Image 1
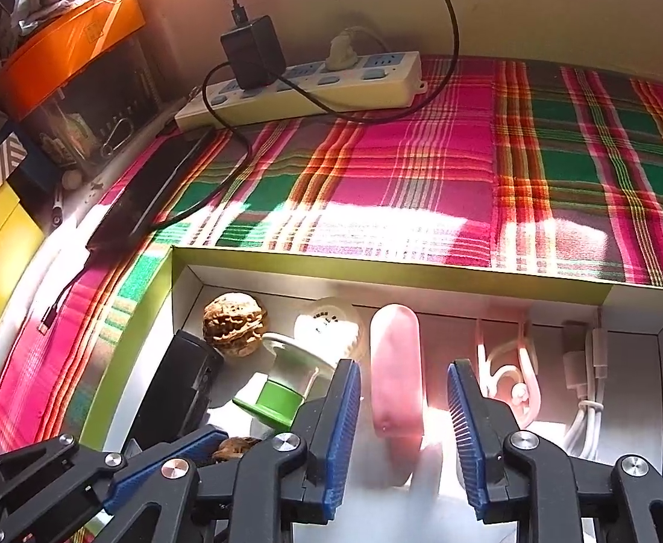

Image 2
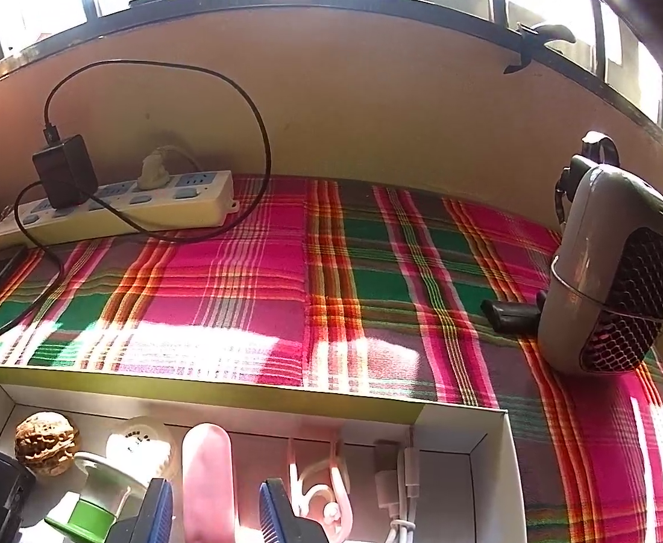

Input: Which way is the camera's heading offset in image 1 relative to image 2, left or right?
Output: left
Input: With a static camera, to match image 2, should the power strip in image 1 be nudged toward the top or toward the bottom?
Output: toward the bottom
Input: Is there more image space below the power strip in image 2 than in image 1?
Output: no
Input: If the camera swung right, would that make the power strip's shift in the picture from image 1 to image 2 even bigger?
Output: yes
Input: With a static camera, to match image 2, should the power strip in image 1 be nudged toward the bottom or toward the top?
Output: toward the bottom
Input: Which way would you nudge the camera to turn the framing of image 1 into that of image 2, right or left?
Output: right
